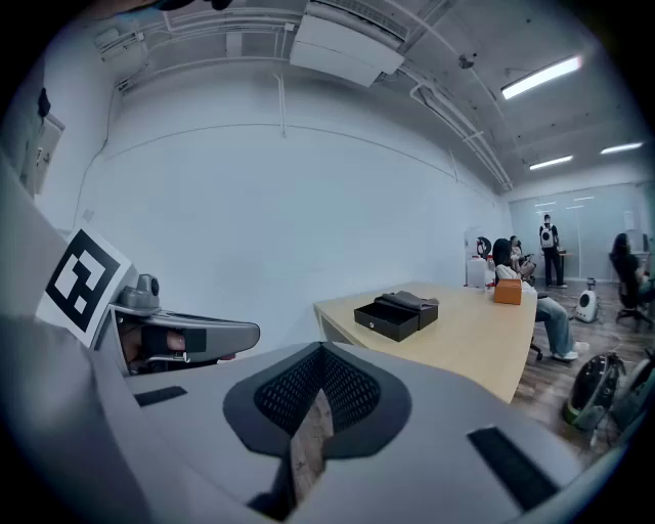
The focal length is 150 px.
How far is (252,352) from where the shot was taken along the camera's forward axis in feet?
1.973

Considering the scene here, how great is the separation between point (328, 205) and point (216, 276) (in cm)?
58.6

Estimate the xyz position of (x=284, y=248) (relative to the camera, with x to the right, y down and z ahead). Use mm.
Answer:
(-193, -56, 649)

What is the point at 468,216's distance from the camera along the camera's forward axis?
1.250 m

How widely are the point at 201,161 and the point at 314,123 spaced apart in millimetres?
598

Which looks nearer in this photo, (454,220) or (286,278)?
(286,278)

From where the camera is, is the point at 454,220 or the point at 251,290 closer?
the point at 251,290

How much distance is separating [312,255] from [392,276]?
49.6 cm

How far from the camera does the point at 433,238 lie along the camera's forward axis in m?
1.013

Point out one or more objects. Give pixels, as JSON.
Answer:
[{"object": "black drawer box", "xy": [394, 315]}]

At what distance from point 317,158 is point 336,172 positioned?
0.117 metres

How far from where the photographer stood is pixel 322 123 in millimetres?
682

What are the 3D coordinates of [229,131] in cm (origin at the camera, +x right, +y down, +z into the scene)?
(-46.6, -61.2, 52.5)

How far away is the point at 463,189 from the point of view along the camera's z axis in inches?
48.01

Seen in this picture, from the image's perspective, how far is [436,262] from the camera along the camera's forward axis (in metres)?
1.036

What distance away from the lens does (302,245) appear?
2.220 feet

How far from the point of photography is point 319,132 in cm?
68.0

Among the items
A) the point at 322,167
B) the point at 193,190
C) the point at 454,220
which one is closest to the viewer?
the point at 193,190
